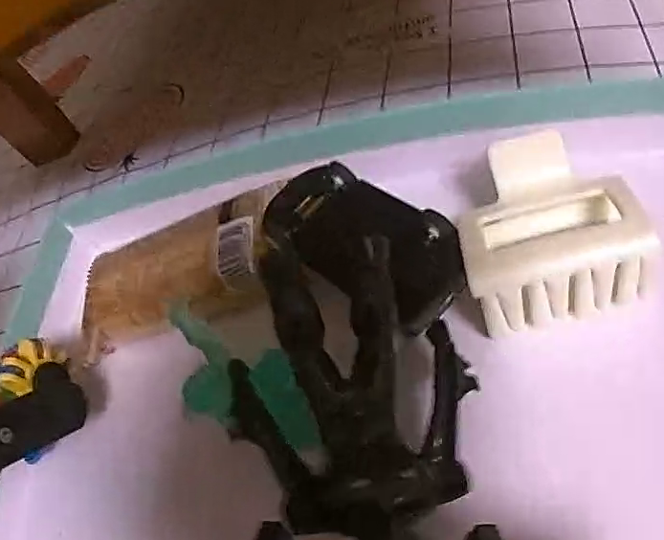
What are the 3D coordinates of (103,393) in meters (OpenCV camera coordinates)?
(-0.085, 0.043, 0.205)

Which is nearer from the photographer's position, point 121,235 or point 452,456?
point 452,456

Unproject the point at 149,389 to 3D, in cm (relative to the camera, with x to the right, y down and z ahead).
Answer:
(-6.4, 4.0, 19.8)

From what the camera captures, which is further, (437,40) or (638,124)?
(437,40)

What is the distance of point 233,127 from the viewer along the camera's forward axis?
270mm

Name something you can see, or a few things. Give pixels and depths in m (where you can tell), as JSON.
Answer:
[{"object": "green translucent toy", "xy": [219, 390]}, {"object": "black skeletal hand toy", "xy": [363, 380]}, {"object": "cream clip", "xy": [564, 265], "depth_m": 0.137}]

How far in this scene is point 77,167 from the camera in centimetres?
31.9

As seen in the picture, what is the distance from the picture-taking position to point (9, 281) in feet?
0.956

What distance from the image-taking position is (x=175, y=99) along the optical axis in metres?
0.311

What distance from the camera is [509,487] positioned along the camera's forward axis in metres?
0.135

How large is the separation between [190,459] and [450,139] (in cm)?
13.6

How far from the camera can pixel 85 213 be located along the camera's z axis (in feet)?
0.839

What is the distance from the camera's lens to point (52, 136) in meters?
0.330

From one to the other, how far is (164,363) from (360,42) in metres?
0.173

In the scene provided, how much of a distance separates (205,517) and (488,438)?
87 mm

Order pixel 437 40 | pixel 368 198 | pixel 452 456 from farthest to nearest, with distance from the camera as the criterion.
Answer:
pixel 437 40 → pixel 368 198 → pixel 452 456

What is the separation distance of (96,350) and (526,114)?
17.6 centimetres

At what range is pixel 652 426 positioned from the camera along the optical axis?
12.9cm
